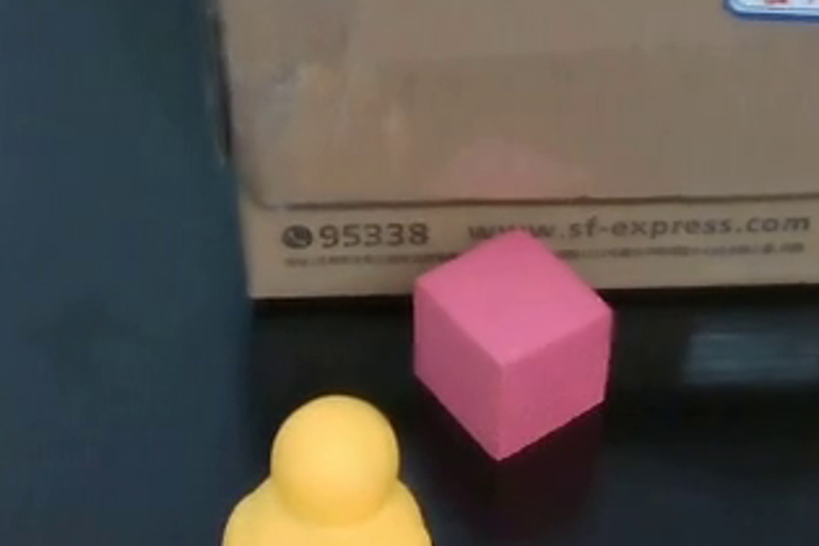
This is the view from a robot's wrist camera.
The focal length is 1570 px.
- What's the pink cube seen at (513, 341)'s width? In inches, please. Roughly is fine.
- About 2 in, judging by the image.
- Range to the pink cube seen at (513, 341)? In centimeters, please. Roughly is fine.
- Close to 37 cm.
